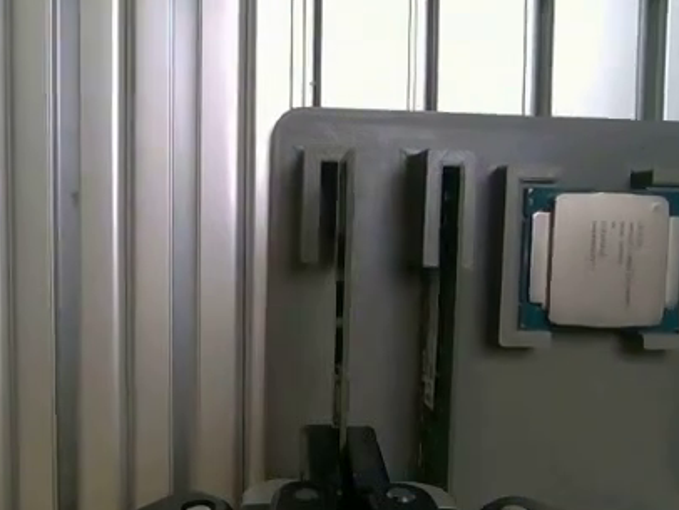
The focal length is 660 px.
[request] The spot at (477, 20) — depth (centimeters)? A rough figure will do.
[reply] 23cm
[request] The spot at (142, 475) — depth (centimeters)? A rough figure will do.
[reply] 22cm
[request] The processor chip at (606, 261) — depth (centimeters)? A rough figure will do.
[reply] 21cm
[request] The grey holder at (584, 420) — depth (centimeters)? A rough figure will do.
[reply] 23cm
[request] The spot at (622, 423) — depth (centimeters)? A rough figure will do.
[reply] 23cm
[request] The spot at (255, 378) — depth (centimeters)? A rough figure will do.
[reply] 22cm
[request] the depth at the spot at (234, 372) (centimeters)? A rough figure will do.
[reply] 22cm
